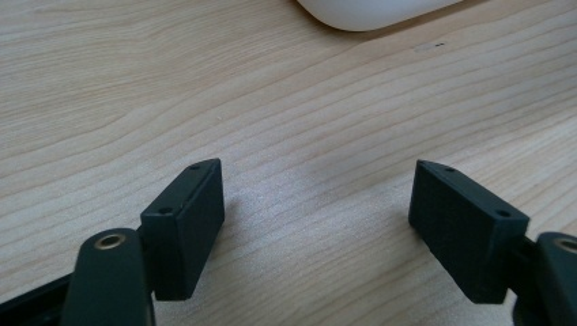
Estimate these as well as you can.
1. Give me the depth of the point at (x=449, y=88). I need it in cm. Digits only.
13.7
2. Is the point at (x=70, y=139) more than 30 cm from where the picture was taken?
no
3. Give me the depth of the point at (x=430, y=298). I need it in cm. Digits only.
9.4
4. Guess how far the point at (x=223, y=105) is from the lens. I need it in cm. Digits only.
13.2
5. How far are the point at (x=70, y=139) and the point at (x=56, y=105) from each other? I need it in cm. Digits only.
2.2
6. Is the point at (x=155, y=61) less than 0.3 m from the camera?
yes
